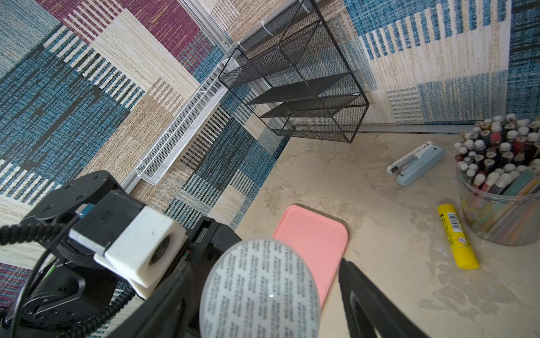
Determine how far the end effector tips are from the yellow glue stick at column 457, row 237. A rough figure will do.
39 cm
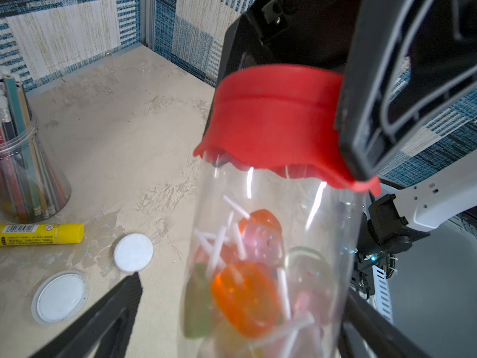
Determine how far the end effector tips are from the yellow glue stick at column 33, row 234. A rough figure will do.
30 cm
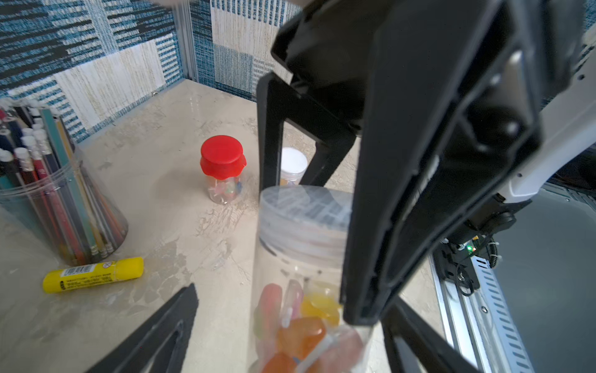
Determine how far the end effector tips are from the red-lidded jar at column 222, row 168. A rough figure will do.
25 cm
